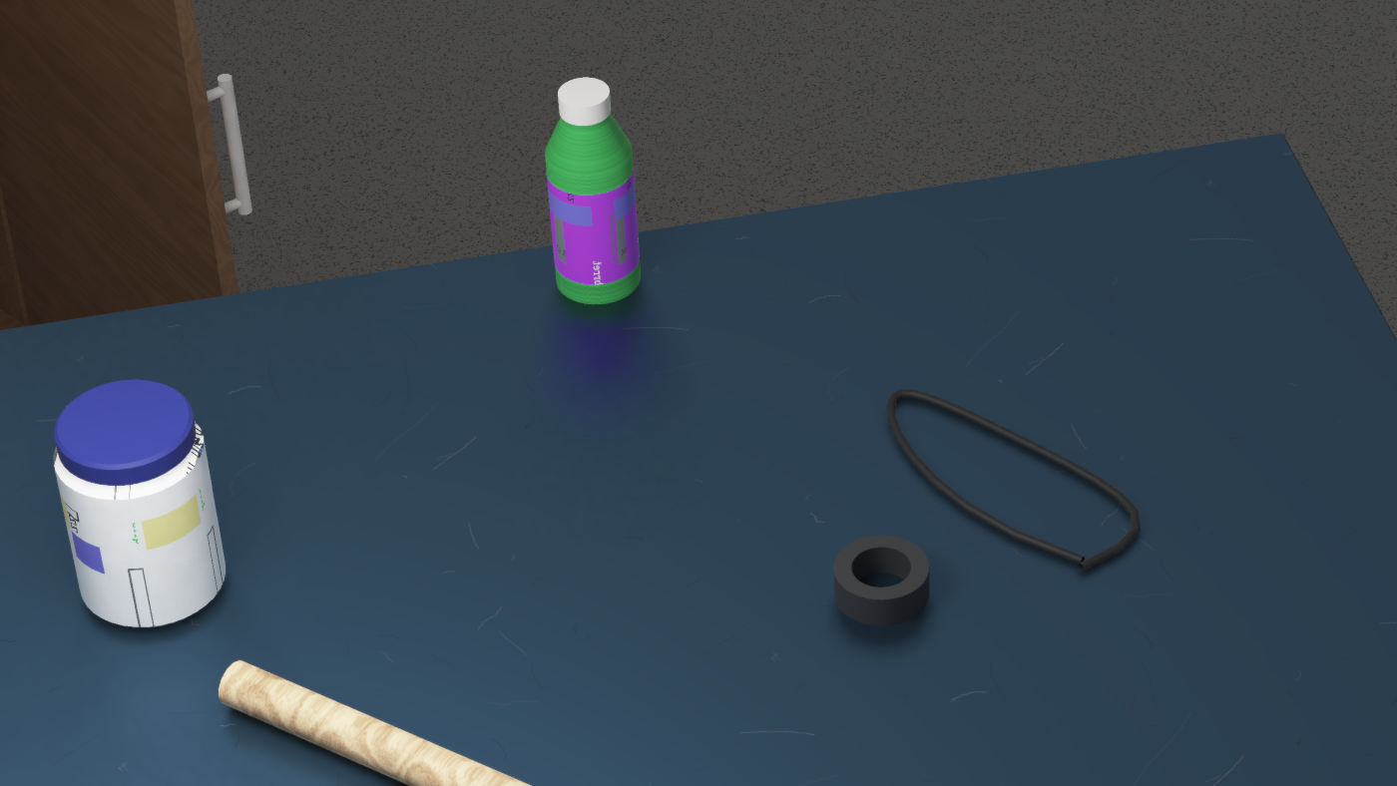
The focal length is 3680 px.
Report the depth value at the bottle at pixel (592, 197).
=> Depth: 2.14 m.
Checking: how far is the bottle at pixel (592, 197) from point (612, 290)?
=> The distance is about 0.07 m.
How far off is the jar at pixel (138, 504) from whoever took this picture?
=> 1.93 m from the camera.
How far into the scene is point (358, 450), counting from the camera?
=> I'd estimate 2.10 m.
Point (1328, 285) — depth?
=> Approximately 2.17 m.
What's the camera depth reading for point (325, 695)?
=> I'd say 1.94 m.
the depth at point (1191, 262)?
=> It's 2.20 m away.
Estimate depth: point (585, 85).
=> I'd estimate 2.13 m.
